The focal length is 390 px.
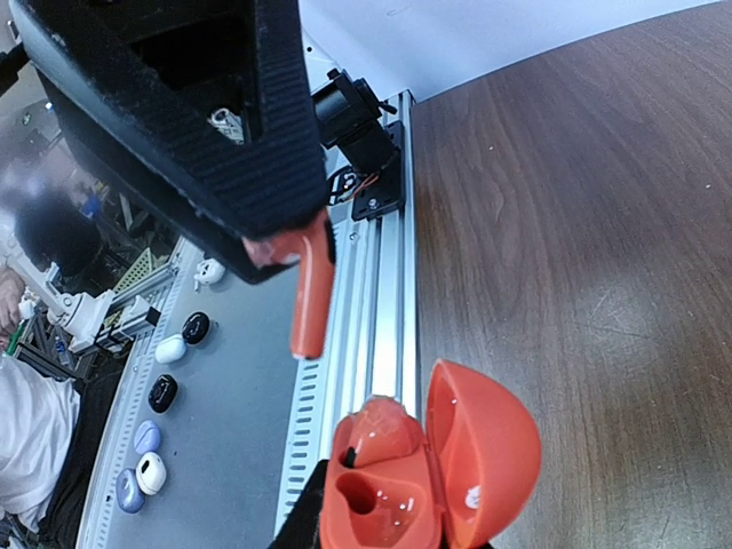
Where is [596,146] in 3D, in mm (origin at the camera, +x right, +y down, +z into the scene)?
(229, -127, 336)

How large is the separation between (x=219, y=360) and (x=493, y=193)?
37.7 cm

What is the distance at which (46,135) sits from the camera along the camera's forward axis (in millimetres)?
2106

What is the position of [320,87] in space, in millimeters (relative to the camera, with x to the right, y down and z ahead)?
(-57, -208, 402)

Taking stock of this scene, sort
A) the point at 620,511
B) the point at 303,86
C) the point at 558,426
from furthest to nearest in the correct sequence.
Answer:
the point at 558,426 > the point at 620,511 > the point at 303,86

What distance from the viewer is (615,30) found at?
17.32 inches

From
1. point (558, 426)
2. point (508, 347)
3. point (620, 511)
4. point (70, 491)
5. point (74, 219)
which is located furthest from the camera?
point (74, 219)

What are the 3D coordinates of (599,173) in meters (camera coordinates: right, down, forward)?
(0.217, -0.094, 0.318)

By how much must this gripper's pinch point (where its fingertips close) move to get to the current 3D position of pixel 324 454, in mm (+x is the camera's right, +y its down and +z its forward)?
(-41, 98, 206)

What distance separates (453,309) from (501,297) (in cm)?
4.3

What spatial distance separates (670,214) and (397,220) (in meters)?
0.284

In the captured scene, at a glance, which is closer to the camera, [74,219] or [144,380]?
[144,380]

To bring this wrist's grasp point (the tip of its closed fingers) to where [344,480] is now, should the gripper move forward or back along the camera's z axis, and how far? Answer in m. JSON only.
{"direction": "back", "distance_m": 0.023}

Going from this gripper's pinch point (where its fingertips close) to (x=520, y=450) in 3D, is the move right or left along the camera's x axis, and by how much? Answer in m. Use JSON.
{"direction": "right", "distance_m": 0.024}

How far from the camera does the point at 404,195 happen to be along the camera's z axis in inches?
17.60

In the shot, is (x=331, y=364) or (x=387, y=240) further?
(x=387, y=240)

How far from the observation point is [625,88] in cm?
36.0

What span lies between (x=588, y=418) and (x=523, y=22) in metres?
0.587

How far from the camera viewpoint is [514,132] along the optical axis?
1.373ft

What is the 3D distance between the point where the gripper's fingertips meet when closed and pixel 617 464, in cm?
18.6

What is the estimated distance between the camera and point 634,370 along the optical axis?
212 millimetres

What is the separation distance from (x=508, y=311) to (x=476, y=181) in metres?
0.170

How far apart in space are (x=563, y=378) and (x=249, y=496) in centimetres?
28.9

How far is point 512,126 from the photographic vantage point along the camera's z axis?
1.394 feet

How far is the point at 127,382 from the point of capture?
22.51 inches

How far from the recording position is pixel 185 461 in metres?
0.378

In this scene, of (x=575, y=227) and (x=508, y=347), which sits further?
(x=575, y=227)
